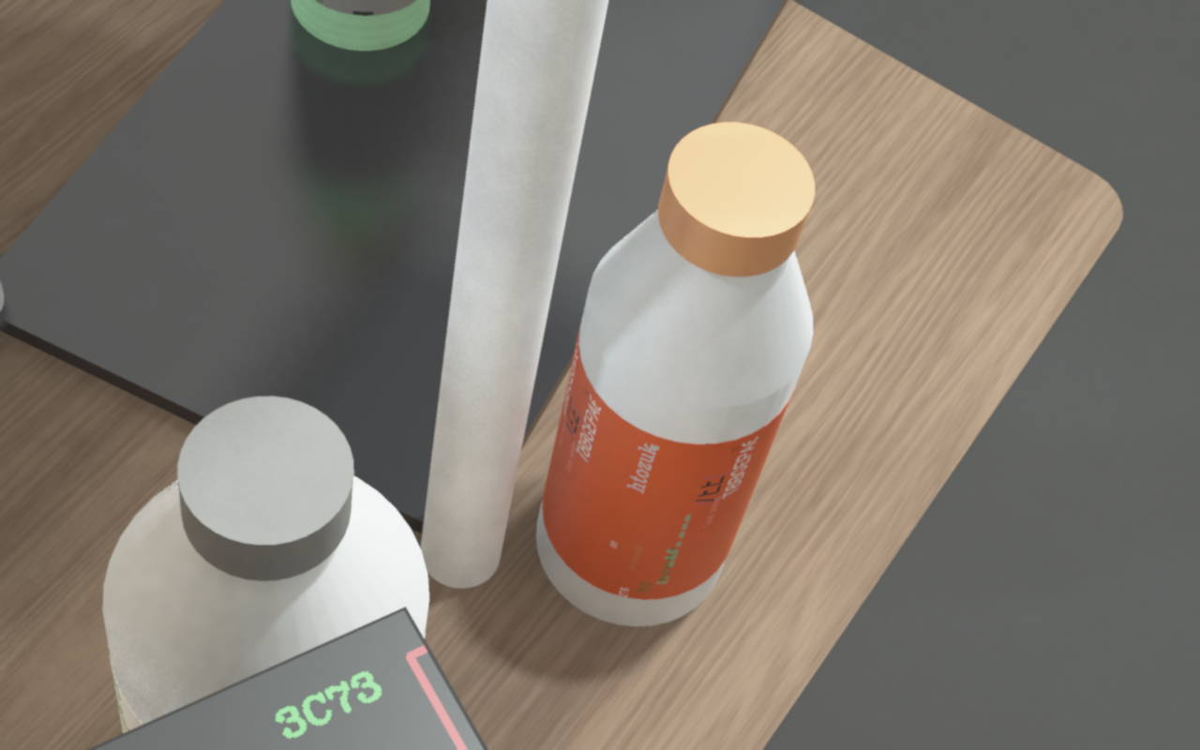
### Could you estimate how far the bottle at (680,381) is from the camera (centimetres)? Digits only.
40

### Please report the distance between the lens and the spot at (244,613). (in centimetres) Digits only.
34

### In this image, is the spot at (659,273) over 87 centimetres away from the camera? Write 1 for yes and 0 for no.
0

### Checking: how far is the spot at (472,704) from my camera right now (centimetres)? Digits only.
47

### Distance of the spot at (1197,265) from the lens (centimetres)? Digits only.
59

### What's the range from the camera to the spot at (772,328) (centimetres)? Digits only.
40

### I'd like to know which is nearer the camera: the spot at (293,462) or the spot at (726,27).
spot at (293,462)

